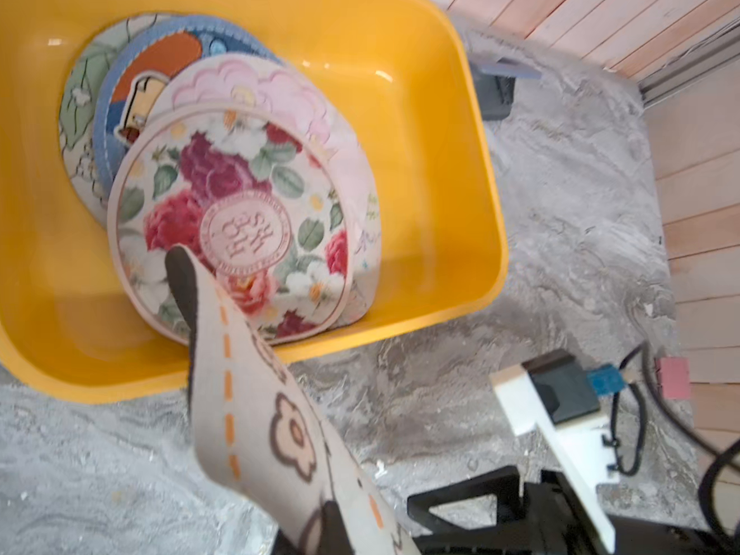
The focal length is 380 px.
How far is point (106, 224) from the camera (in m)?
0.250
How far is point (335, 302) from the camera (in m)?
0.288
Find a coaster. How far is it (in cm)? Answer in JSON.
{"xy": [223, 185], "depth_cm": 26.7}
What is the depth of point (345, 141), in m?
0.323
